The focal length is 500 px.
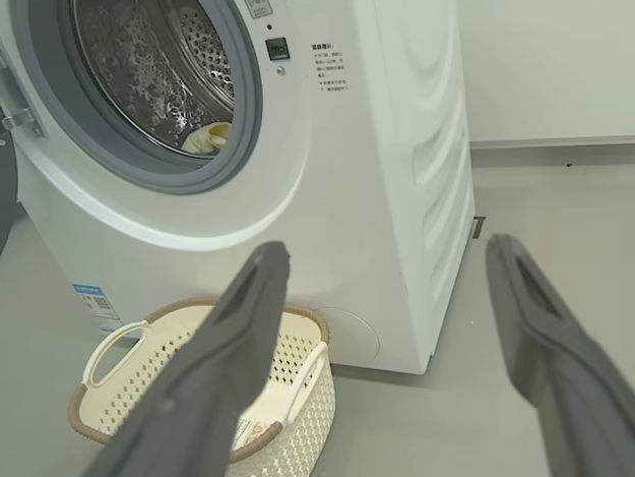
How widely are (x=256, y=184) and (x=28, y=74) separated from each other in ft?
1.055

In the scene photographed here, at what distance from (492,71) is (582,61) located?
0.610ft

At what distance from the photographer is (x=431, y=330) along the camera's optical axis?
0.688 meters

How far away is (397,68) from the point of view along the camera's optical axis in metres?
0.528

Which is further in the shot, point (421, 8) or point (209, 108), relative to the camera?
point (209, 108)

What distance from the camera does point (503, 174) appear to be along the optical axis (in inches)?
45.21

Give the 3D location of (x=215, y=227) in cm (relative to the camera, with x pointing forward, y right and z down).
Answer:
(69.2, -13.1, -1.5)

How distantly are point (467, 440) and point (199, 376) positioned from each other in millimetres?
611

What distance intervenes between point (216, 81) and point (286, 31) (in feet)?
1.161

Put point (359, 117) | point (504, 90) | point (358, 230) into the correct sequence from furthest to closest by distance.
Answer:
point (504, 90) > point (358, 230) > point (359, 117)

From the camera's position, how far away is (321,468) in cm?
64.3

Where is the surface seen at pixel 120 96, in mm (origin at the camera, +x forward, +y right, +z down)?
(723, -269, -197)

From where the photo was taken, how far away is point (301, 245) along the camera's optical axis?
0.622 meters

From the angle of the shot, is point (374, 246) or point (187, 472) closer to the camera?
point (187, 472)

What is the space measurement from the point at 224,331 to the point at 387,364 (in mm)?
632

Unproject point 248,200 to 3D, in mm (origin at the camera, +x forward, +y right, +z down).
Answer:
(643, -83, -47)

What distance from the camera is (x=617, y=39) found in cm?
90.2

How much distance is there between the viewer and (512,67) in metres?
1.007

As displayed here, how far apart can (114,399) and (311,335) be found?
255 millimetres

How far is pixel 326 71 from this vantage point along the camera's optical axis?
473 millimetres

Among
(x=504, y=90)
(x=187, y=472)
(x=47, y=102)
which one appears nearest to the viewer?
(x=187, y=472)

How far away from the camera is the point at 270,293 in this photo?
102 mm

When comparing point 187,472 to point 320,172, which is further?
point 320,172
